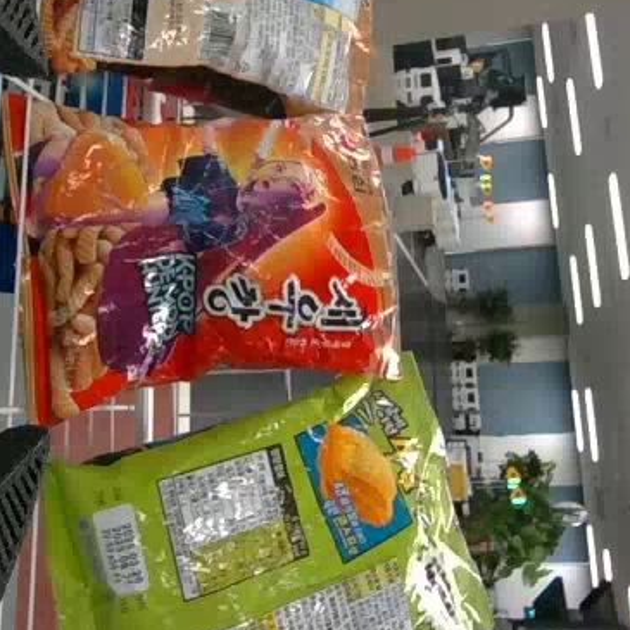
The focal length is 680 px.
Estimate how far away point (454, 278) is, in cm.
727.1
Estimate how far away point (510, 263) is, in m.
7.106
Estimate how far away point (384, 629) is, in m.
0.354
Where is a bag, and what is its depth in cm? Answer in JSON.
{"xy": [289, 535], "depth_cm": 34.6}
